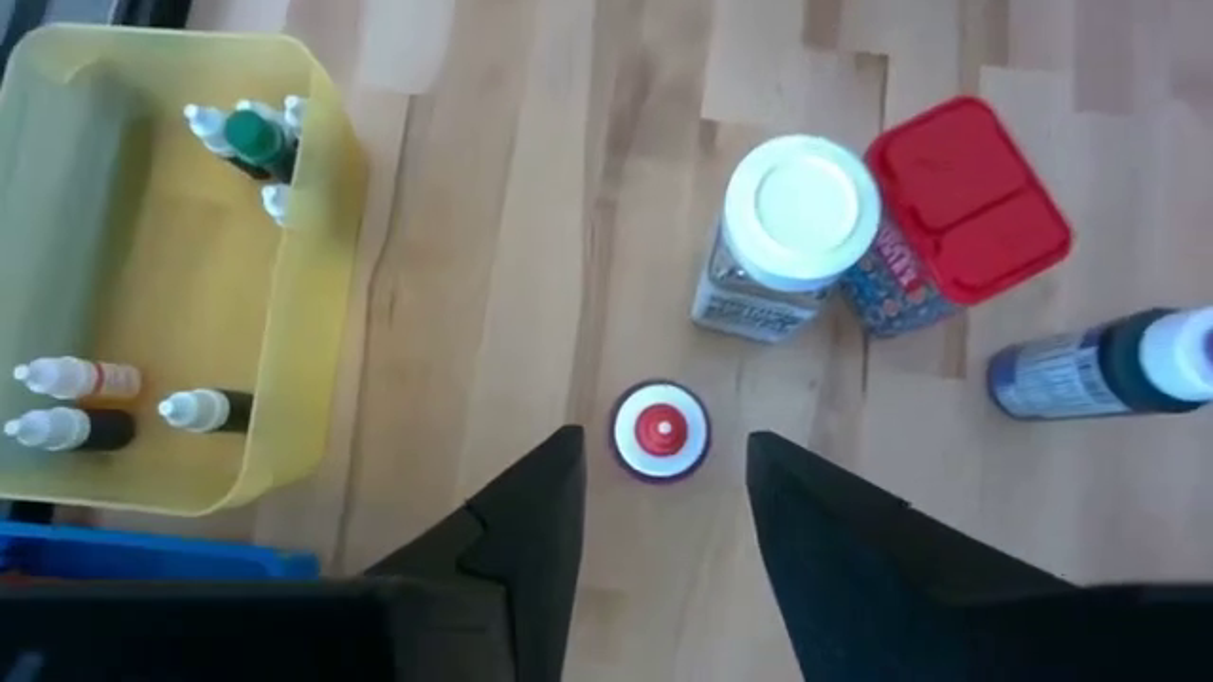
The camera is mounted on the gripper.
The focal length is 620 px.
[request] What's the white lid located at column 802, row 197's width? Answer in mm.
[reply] ~47 mm.
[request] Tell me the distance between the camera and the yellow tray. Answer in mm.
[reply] ~295 mm.
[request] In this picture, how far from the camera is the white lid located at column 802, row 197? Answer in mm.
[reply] ~177 mm.
